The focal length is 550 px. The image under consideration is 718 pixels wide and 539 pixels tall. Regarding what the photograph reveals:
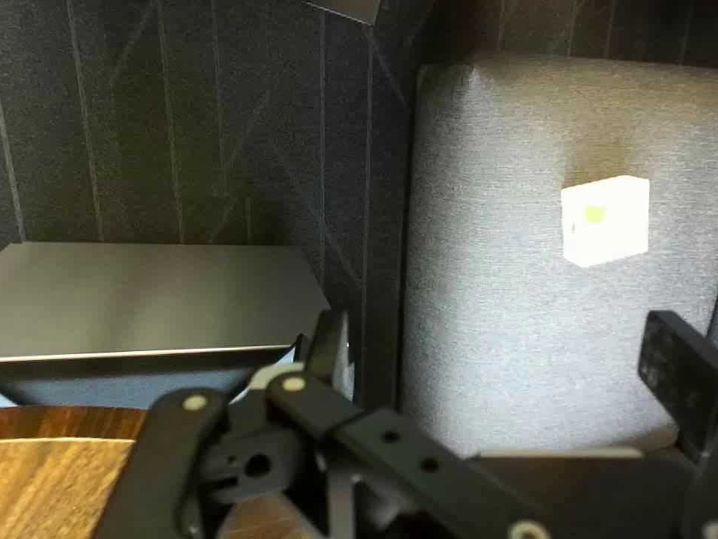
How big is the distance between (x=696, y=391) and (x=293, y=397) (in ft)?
0.315

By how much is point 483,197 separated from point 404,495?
632 mm

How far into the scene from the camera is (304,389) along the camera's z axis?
0.115 meters

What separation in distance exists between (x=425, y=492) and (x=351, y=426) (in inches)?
0.83

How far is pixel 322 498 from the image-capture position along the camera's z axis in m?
0.105

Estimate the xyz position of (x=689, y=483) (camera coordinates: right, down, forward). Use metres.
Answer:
(0.053, 0.035, 0.086)

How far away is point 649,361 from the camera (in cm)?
15.2

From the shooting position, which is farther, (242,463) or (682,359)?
(682,359)

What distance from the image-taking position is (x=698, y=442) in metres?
0.125

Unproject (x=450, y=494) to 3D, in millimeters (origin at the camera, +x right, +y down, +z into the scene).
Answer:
(13, 32, 77)

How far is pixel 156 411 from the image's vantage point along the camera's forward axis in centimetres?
10.8

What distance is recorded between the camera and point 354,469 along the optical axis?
90 mm

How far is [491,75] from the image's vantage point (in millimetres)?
640

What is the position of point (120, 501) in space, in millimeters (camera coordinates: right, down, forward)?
(-36, 35, 86)

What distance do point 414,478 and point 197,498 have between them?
0.035 meters

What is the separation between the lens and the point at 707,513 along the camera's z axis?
0.229 ft

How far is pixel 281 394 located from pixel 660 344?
10.4 centimetres

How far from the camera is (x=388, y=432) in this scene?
9.4 cm

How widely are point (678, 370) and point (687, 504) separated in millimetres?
73
